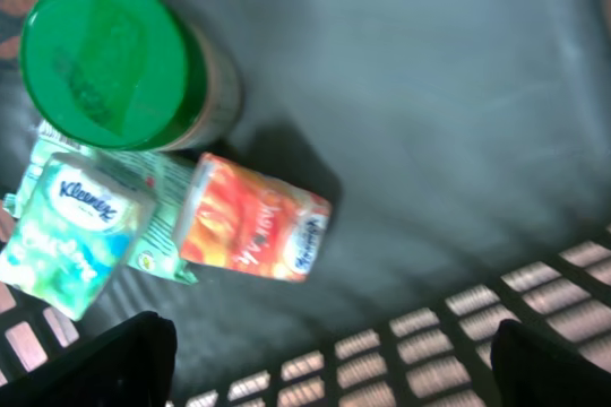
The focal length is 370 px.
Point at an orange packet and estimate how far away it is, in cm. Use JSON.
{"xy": [254, 221], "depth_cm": 18.8}
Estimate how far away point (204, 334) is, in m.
0.25
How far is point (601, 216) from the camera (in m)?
0.22
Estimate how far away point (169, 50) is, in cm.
14.1
